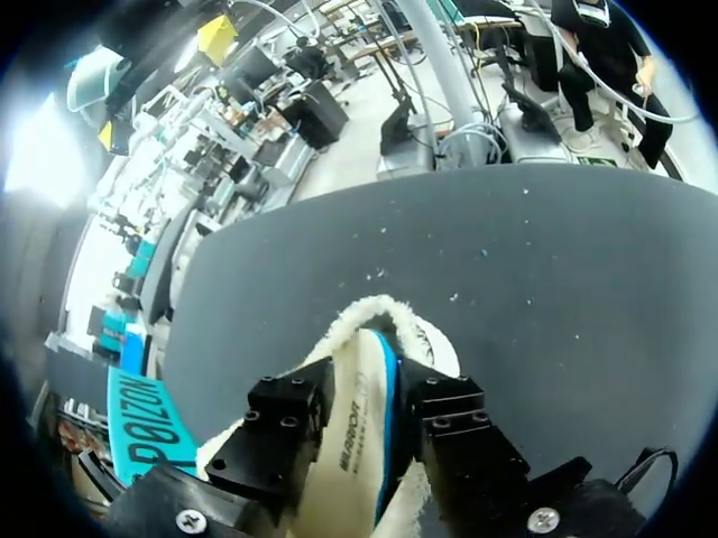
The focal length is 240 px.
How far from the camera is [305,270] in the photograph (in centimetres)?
23.0

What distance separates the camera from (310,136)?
1.86 metres

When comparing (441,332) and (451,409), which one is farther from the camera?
(441,332)

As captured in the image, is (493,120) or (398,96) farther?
(398,96)

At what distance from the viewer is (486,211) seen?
0.16 meters

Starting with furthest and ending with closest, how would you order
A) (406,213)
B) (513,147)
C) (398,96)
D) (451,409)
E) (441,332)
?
(398,96) → (513,147) → (406,213) → (441,332) → (451,409)

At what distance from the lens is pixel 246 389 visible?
0.21m

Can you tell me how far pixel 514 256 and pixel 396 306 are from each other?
0.295 feet

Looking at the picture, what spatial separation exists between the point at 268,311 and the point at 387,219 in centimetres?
15.5

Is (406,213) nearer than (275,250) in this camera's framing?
Yes

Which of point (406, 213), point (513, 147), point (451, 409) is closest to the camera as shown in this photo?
point (451, 409)

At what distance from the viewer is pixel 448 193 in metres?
0.18

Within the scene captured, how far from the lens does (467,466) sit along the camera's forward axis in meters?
0.05

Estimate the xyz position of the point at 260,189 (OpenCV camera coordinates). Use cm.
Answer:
(-106.2, -85.9, 202.9)

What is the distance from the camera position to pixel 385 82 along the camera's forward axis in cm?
221.4

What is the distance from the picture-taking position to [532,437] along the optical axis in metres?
0.09

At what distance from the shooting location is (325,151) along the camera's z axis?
1.91 metres

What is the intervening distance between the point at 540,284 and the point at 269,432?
6.34 inches

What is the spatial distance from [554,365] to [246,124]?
2741mm

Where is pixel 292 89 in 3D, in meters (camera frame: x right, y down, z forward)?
(-0.741, -1.808, 1.639)

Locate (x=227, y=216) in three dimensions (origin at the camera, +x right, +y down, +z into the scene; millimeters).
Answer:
(-1764, -757, 2487)

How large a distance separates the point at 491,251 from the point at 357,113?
2537 mm

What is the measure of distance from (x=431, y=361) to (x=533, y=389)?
68 millimetres
